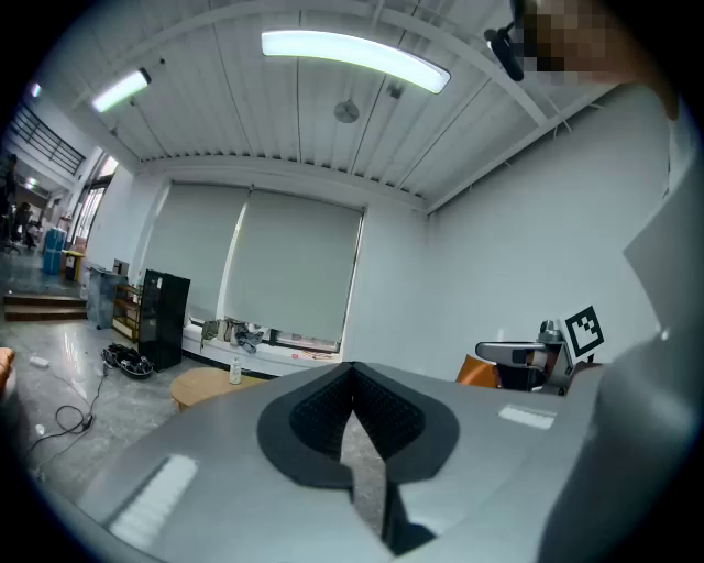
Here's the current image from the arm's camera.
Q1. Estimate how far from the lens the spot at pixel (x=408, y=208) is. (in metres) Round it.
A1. The camera is 2.4 m from the spot at pixel (x=408, y=208).

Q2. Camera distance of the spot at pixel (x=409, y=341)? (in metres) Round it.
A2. Somewhere near 2.1 m.

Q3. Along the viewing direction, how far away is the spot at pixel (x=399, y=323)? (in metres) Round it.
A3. Estimated at 2.1 m.

